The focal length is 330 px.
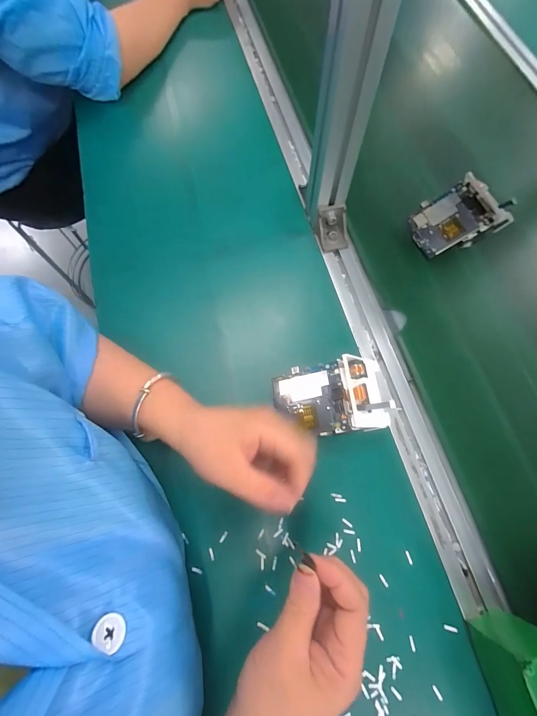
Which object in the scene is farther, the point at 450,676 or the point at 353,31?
the point at 450,676

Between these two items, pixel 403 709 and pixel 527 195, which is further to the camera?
pixel 527 195

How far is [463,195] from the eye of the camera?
42.3cm

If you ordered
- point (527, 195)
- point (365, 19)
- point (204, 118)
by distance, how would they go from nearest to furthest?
1. point (365, 19)
2. point (527, 195)
3. point (204, 118)

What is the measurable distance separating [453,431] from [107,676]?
0.525 metres

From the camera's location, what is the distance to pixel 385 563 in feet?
1.069

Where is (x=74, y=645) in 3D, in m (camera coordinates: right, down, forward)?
(-0.101, 0.149, 0.172)

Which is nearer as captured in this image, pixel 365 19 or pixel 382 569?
pixel 365 19

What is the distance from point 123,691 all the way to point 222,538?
0.151m

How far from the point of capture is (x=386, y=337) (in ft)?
1.348

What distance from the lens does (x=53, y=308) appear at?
0.986 feet

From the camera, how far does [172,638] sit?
22.0 cm

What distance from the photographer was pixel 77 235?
3.959 feet

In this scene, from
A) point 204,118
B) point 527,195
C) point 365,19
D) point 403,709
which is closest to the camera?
point 365,19

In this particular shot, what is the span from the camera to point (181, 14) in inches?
24.11

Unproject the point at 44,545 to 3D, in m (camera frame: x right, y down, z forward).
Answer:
(-0.127, 0.107, 0.189)

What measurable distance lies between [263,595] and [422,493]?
0.613 ft

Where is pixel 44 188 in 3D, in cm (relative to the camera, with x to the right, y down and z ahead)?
(-50.1, -37.8, 74.2)

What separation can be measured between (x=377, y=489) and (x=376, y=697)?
170 millimetres

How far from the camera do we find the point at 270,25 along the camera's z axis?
0.821 metres

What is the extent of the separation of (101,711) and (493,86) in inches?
62.65

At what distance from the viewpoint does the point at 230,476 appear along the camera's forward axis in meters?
0.245

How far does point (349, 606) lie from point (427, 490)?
17.8cm
